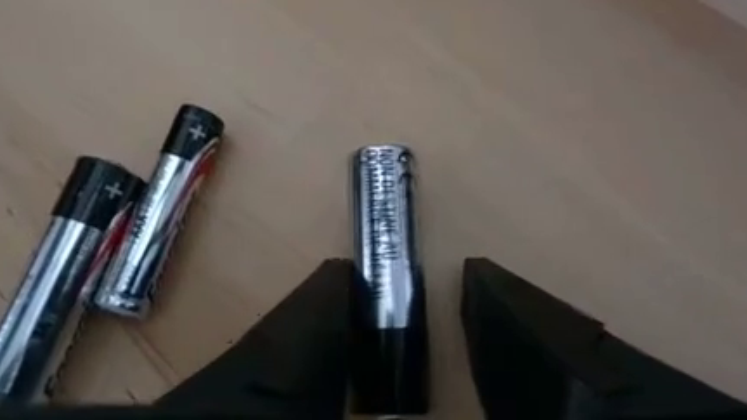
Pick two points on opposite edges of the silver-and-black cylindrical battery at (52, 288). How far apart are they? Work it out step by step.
Actual size ≈ 1.2 cm
Endpoints: (25, 276), (88, 305)
Size in the image = √((88 − 25)² + (305 − 276)²) = 69 px
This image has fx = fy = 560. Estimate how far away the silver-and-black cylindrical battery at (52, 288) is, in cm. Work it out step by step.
Distance from the camera = focal length × actual size ÷ size in the image = 560 × 1.2 ÷ 69 = 9.7 cm
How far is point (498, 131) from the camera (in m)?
0.117
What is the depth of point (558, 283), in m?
0.107
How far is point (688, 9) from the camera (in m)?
0.124
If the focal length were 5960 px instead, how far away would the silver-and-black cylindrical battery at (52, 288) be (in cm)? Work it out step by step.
Distance from the camera = focal length × actual size ÷ size in the image = 5960 × 1.2 ÷ 69 = 103.7 cm
